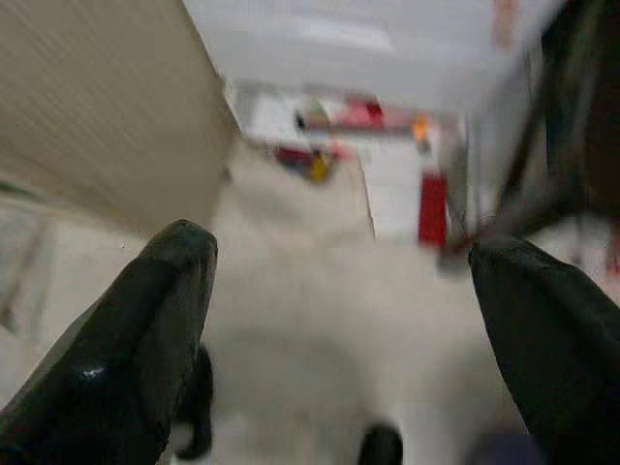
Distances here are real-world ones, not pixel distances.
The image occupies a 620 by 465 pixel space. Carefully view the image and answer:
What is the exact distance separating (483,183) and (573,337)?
22.69 inches

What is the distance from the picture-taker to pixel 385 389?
674 mm

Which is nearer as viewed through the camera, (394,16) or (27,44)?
(27,44)

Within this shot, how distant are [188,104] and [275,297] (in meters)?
0.365

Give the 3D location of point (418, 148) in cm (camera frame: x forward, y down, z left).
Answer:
(72.0, -15.3, -20.0)

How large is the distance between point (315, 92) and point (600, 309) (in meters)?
0.576

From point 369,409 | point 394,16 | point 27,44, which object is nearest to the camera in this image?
point 27,44

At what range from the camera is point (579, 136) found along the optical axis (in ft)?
1.035

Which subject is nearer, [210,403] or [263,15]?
[263,15]

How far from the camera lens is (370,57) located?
1.593 ft

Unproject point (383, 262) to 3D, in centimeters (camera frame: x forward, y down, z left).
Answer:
(72.6, 5.5, -13.5)

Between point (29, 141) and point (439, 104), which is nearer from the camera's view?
point (29, 141)

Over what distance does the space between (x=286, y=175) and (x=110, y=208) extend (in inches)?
14.86

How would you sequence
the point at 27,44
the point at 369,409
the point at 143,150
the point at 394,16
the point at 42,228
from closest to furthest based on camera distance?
the point at 27,44
the point at 394,16
the point at 143,150
the point at 369,409
the point at 42,228

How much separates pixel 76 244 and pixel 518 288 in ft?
2.900

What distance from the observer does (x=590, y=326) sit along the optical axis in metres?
0.062

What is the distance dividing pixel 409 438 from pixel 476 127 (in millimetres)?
514

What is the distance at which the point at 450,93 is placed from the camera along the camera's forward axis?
1.724 ft

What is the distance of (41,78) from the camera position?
332mm

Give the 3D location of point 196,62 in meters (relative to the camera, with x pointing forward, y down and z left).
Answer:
(0.567, -0.246, 0.164)

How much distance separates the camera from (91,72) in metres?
0.382

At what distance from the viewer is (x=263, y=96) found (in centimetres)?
70.3

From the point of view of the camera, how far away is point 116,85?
0.421m
